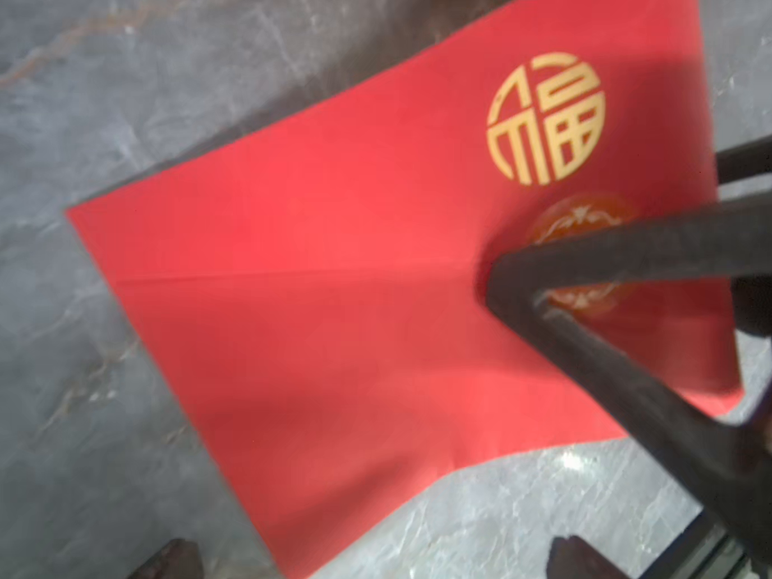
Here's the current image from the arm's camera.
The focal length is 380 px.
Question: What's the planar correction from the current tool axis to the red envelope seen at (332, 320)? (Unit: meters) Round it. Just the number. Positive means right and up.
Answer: -0.01, 0.04

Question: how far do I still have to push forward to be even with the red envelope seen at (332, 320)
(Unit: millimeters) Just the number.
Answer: 38

